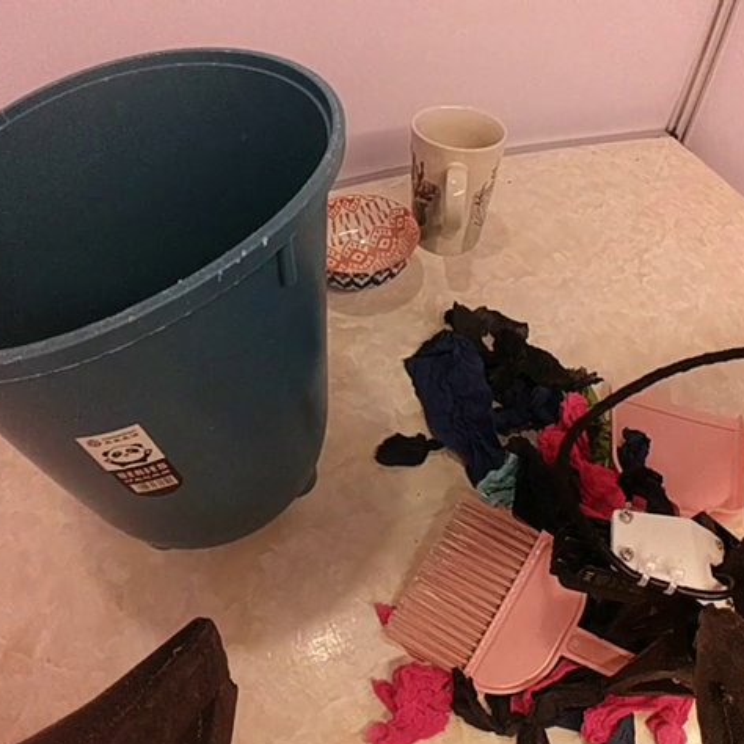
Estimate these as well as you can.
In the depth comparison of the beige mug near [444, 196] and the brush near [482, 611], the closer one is the brush.
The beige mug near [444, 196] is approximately 8 centimetres in width.
